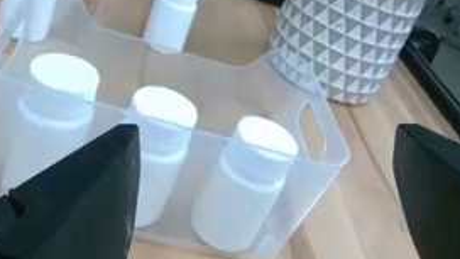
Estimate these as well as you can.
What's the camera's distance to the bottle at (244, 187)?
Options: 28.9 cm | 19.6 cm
28.9 cm
